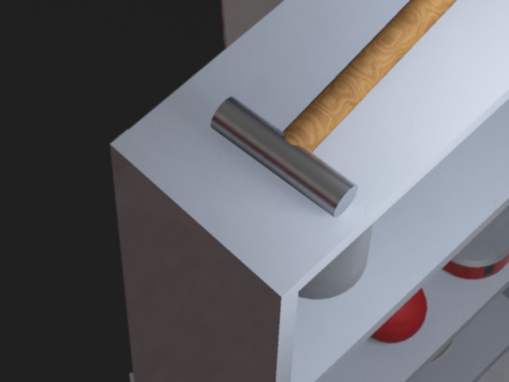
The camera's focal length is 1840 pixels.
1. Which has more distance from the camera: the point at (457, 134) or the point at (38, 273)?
point at (38, 273)
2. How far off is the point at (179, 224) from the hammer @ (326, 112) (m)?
0.13
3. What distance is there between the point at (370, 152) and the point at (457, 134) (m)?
0.06
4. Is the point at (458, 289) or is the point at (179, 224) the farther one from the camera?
point at (458, 289)
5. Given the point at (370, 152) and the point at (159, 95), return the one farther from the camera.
point at (159, 95)
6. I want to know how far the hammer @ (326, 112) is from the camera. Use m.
1.27
